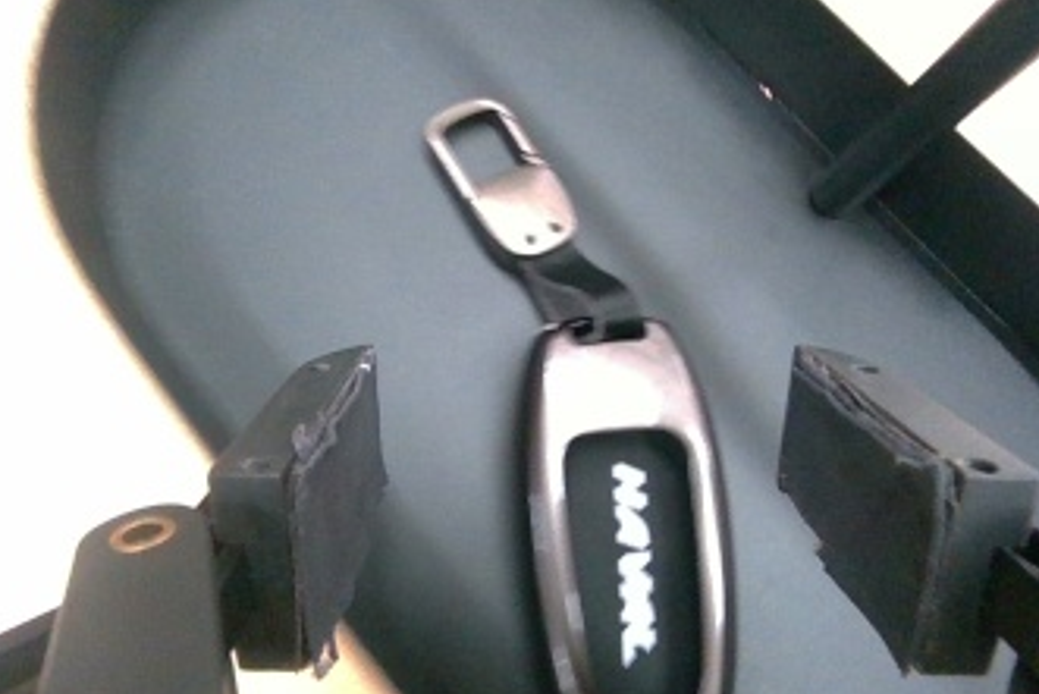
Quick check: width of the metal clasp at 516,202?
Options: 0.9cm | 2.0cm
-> 2.0cm
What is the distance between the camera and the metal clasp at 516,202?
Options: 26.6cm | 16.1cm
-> 16.1cm
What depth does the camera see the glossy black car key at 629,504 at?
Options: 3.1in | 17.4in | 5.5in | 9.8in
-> 5.5in
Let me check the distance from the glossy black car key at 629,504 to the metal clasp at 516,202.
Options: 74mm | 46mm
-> 74mm
